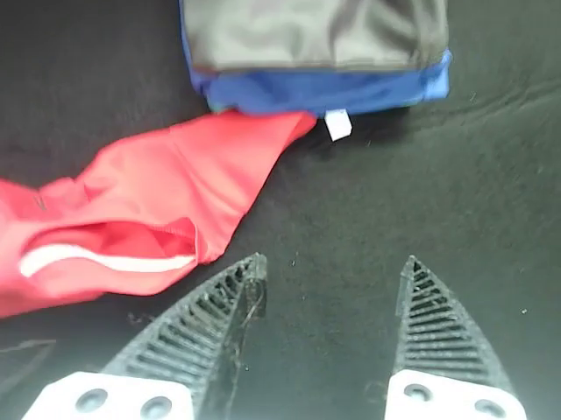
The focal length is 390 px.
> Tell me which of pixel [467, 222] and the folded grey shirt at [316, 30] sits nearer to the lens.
The folded grey shirt at [316, 30] is closer to the camera.
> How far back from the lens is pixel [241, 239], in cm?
It's about 30.4 centimetres away.
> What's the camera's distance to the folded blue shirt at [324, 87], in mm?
Estimated at 265 millimetres.
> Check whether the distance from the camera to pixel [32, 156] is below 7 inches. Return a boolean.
False
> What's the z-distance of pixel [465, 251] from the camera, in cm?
It's about 31.4 centimetres away.
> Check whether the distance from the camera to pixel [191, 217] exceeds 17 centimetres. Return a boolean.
True
